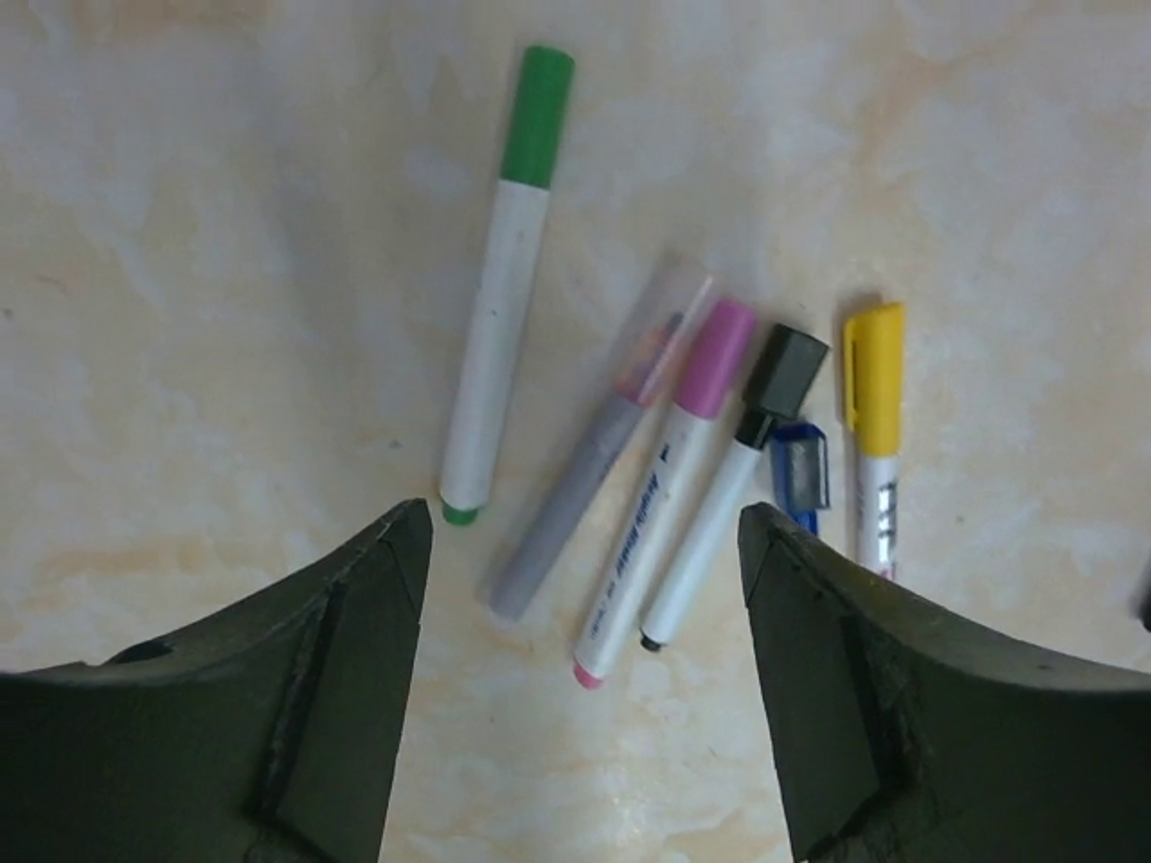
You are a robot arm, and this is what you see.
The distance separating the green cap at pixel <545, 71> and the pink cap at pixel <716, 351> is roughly 3 inches.
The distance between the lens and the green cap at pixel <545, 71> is 6 inches.
